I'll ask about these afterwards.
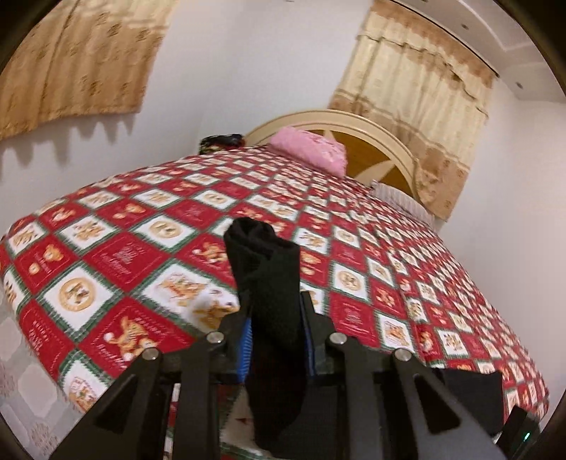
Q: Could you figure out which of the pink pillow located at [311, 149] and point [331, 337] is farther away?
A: Of the pink pillow located at [311, 149] and point [331, 337], the one with the larger depth is the pink pillow located at [311, 149].
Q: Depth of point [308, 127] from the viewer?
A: In this image, the depth of point [308, 127] is roughly 165.7cm.
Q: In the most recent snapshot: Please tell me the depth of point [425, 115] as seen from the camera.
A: The camera sees point [425, 115] at a depth of 136.4cm.
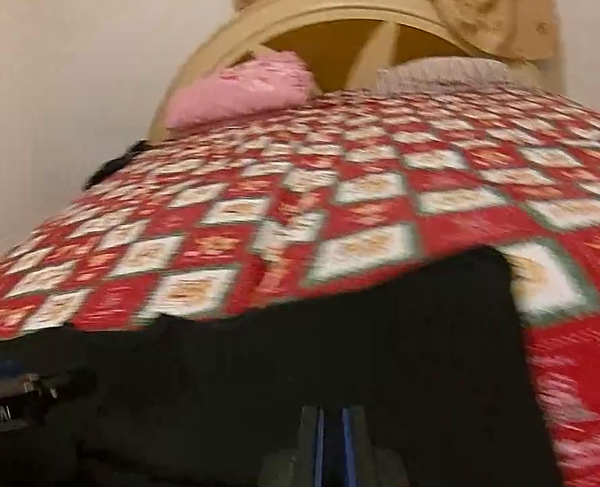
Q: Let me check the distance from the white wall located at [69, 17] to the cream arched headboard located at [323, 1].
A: Straight-line distance, the white wall located at [69, 17] to the cream arched headboard located at [323, 1]: 142.7cm.
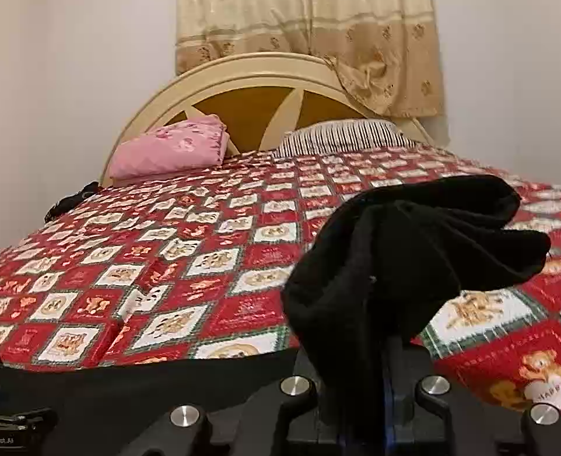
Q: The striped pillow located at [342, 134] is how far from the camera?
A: The striped pillow located at [342, 134] has a depth from the camera of 160.8cm.
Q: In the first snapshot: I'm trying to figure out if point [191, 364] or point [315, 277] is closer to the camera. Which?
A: Weighing point [191, 364] against point [315, 277] for camera distance, the nearer is point [191, 364].
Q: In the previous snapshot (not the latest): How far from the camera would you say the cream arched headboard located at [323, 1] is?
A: Measured from the camera, the cream arched headboard located at [323, 1] is 166.6cm away.
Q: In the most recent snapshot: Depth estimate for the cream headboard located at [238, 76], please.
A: Along the camera's viewing axis, the cream headboard located at [238, 76] is 183.8cm out.
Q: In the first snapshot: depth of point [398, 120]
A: Point [398, 120] has a depth from the camera of 148.2cm.
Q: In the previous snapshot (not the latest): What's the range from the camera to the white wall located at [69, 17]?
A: The camera sees the white wall located at [69, 17] at a depth of 182.6cm.
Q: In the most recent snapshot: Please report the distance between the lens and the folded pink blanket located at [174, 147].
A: The folded pink blanket located at [174, 147] is at a depth of 159.3cm.
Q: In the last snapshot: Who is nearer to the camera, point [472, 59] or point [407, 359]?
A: Point [472, 59] and point [407, 359] differ in depth, and the closer of them is point [407, 359].
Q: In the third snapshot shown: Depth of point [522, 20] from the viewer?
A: The estimated depth of point [522, 20] from the camera is 140.0cm.
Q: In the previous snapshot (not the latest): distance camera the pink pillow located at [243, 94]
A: The pink pillow located at [243, 94] sits 152.4cm from the camera.
